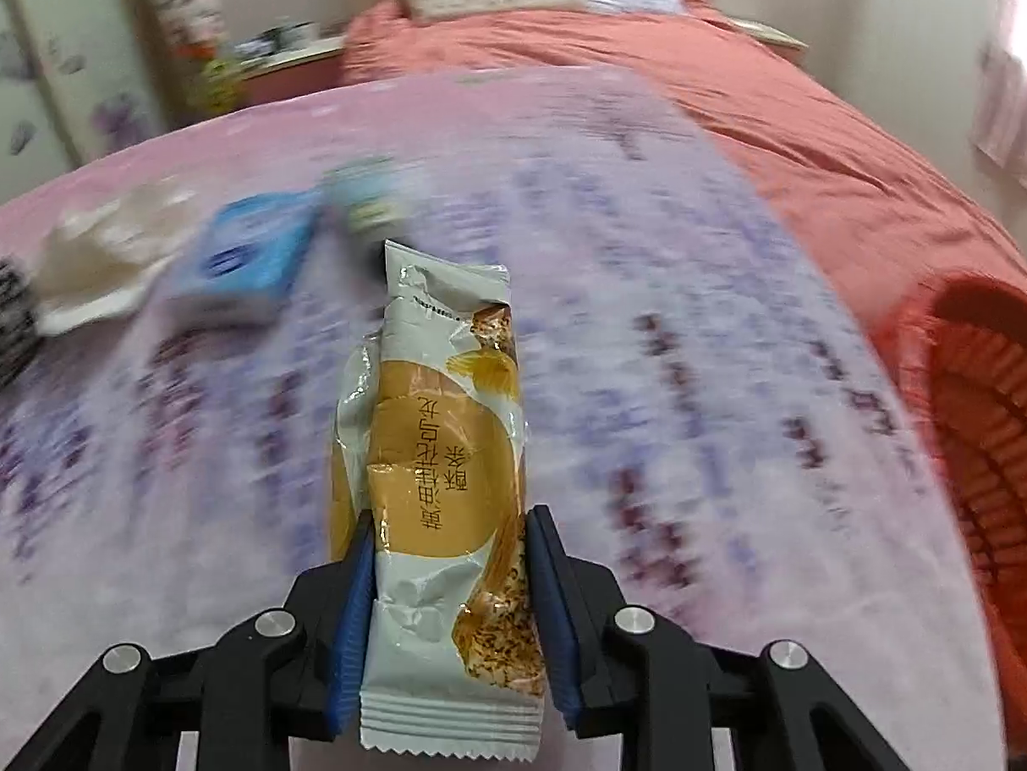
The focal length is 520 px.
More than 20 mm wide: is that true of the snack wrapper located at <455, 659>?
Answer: Yes.
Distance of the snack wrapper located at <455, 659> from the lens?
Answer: 8.9 cm.
